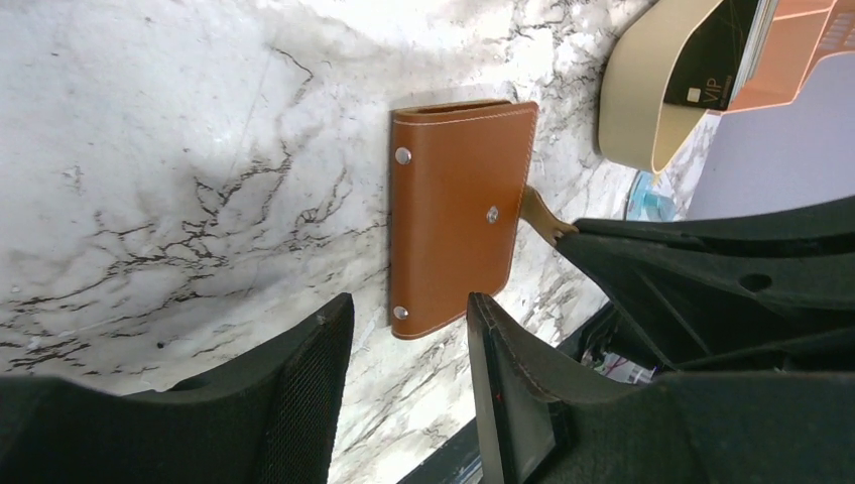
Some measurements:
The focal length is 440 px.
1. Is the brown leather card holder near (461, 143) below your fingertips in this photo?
No.
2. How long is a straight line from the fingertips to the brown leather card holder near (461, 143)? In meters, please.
Around 0.070 m.
